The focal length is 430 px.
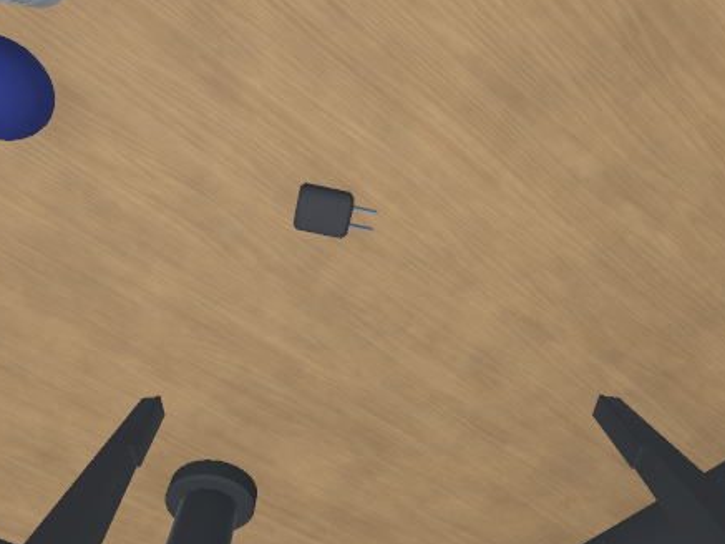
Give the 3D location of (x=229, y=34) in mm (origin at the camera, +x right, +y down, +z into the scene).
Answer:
(-80, -142, 253)

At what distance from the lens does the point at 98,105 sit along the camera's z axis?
26.3cm

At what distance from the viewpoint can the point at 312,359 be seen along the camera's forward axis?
36.1 centimetres

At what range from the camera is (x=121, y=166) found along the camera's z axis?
280mm

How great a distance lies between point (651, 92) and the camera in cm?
28.8

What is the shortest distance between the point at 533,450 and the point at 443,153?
0.994ft

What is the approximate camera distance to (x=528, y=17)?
0.26 metres

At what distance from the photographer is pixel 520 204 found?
314 millimetres

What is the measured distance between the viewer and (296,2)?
249 millimetres

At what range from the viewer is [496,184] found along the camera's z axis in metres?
0.31

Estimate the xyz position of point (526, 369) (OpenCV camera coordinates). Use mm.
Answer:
(139, 84, 379)

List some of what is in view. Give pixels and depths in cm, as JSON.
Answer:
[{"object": "plug", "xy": [327, 211], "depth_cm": 28.1}]
